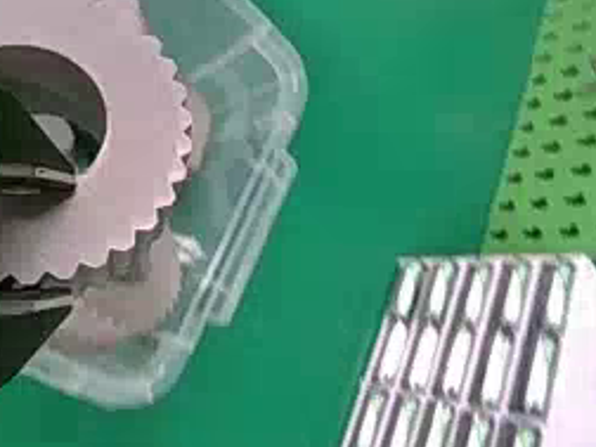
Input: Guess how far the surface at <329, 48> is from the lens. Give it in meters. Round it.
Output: 0.62 m from the camera.
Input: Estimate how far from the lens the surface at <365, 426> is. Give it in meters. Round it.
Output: That's 0.56 m.
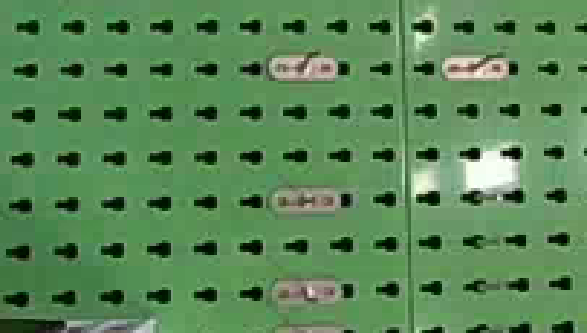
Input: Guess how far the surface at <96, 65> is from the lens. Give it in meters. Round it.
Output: 0.72 m from the camera.
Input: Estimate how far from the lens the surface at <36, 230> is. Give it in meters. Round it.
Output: That's 0.71 m.
